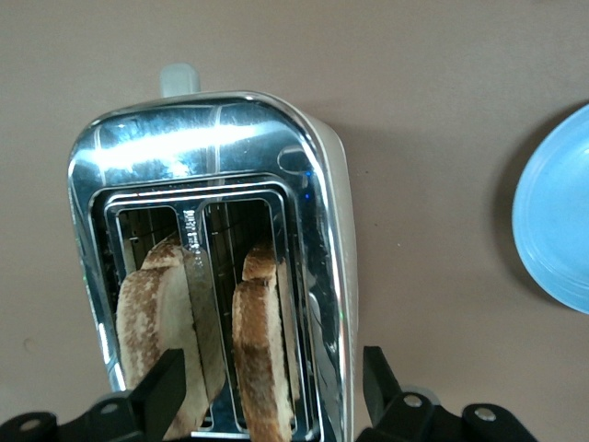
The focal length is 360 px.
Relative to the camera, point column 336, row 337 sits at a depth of 0.195 meters.
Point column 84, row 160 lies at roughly 0.193 meters from the camera.
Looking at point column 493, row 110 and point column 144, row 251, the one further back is point column 493, row 110.
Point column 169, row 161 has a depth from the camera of 0.183 meters.
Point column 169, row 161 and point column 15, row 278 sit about 0.407 meters from each other.
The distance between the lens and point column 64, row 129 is 0.393 meters.
